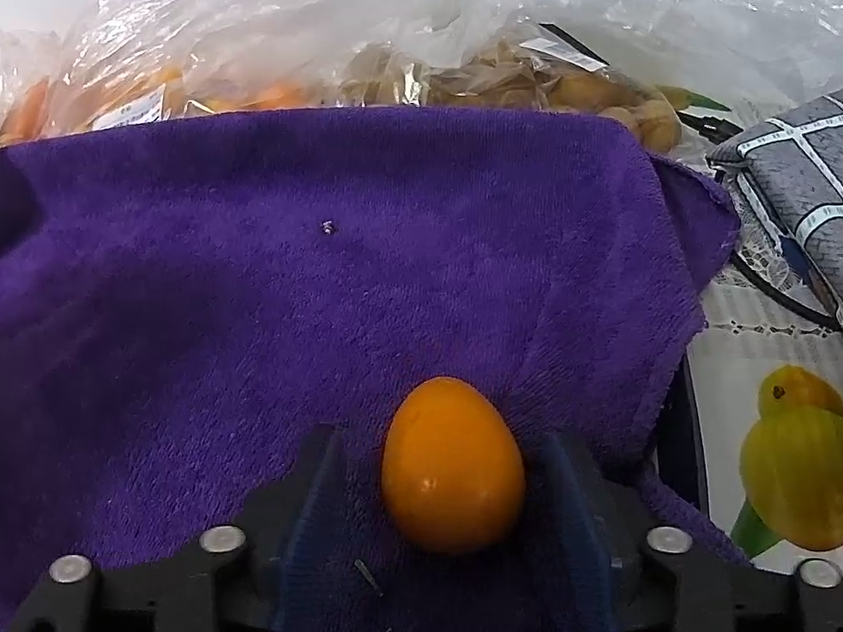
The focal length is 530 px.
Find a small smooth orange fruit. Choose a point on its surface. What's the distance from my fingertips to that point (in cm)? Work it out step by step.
Where the fingertips would meet: pixel (449, 450), depth ≈ 12.9 cm
Small smooth orange fruit: pixel (451, 457), depth ≈ 10.6 cm
Forward = object depth − fingertip depth = 10.6 − 12.9 = -2.3 cm
Right of the fingertips ≈ 0.0 cm
Down from the fingertips ≈ -0.5 cm
Distance = √(forward² + right² + down²) = √((-2.3)² + 0.0² + (-0.5)²) = 2.4 cm
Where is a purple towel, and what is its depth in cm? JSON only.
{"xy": [165, 298], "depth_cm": 17.7}
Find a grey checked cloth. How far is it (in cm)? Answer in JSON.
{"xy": [822, 171], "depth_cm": 15.8}
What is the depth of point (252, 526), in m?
0.077
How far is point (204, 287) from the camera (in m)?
0.180
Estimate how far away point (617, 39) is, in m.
0.201
